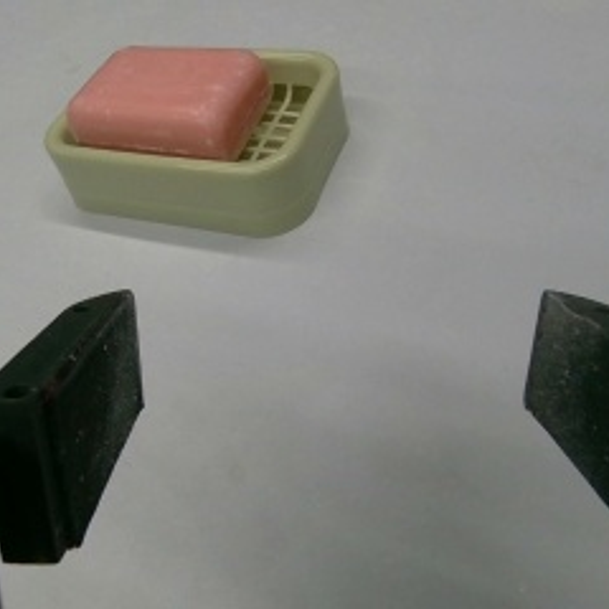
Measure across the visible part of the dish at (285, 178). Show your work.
Physical size ≈ 12.9 cm
Opposite edges: (76, 204), (345, 119)
Size in pixels = √((345 - 76)² + (204 - 119)²) = 282 px
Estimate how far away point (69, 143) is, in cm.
24.8
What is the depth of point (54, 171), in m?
0.284
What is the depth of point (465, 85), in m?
0.265
